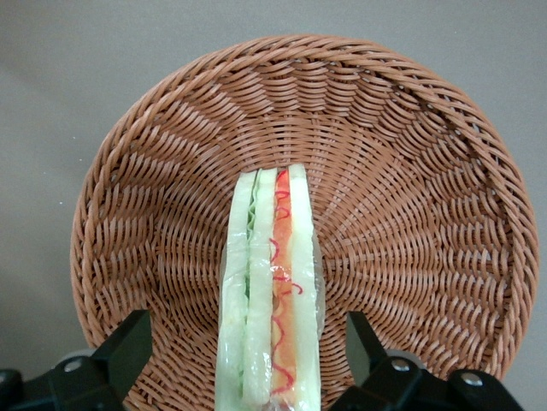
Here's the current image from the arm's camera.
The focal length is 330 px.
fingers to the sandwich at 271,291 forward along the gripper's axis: 0.01 m
